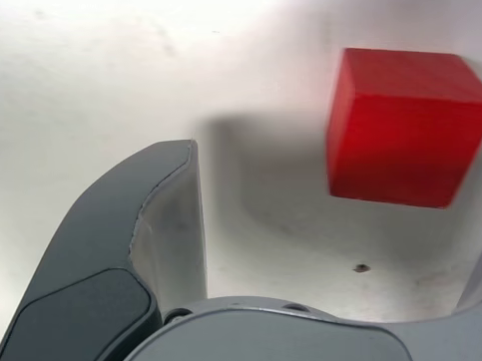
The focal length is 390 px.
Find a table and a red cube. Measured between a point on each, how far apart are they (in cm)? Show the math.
Table: at (26, 70), depth ~ 17.9 cm
Red cube: at (404, 125), depth ~ 11.8 cm
Difference across the image ~ 14.6 cm
Depth difference = 17.9 - 11.8 = 6.1 cm
Distance = sqrt(difference across the image**2 + depth difference**2) = sqrt(14.6**2 + 6.1**2) = 15.8 cm
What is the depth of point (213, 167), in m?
0.191
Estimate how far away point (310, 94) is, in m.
0.158
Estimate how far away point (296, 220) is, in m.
0.201
